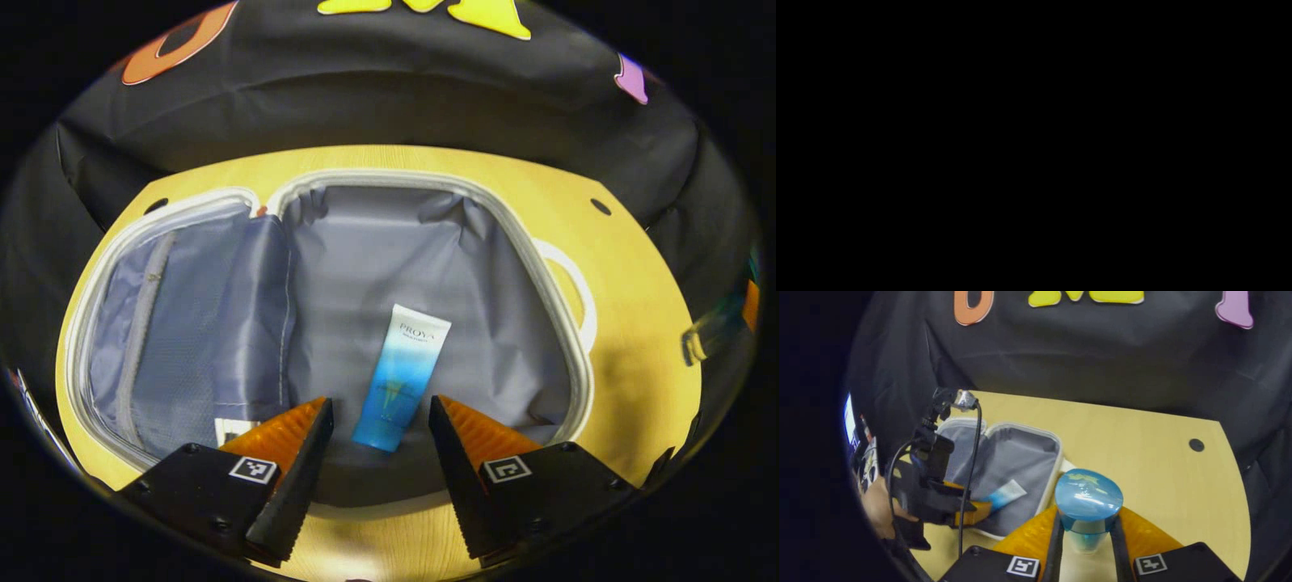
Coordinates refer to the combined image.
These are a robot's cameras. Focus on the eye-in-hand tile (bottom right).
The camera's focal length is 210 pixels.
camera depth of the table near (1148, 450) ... 46.4cm
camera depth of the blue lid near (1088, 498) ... 11.0cm
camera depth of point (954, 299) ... 58.1cm
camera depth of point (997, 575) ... 6.6cm
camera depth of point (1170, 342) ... 44.7cm
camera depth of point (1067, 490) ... 11.7cm
